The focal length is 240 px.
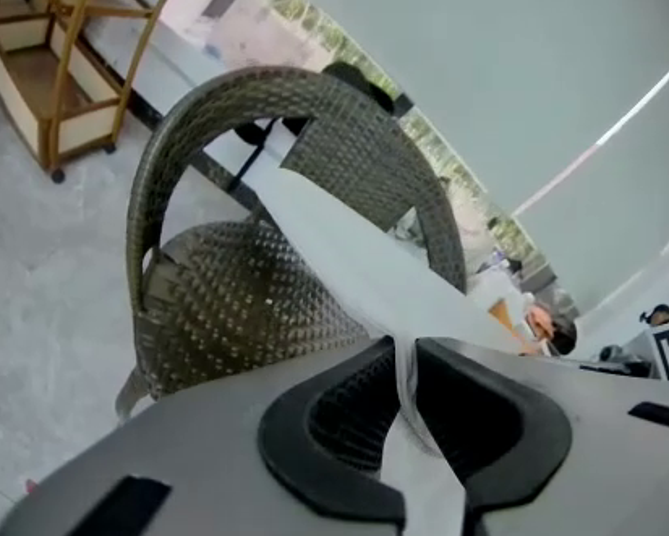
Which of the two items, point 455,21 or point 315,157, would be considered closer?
point 315,157

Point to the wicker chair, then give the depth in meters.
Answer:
[235,277], 0.389 meters

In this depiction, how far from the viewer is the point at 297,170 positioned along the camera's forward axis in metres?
0.426

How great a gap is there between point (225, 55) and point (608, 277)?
2.766 meters

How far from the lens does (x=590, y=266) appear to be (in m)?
1.167

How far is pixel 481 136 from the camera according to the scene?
0.794 metres

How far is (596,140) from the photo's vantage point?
2.129ft

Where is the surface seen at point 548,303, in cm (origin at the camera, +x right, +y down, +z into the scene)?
(164.1, 36.9, 148.9)

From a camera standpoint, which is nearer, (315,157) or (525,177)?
(315,157)

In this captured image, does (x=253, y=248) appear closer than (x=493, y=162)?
Yes

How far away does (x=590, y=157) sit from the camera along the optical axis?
71.6cm

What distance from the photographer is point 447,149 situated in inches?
34.29

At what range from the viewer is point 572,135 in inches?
26.63

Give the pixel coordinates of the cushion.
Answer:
(345,243)

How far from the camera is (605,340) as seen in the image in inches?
51.37

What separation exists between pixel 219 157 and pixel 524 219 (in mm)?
1450

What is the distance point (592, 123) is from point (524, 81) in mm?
473

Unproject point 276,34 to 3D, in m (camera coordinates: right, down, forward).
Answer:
(-0.237, -0.721, 0.581)

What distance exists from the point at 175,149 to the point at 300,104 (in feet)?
0.662
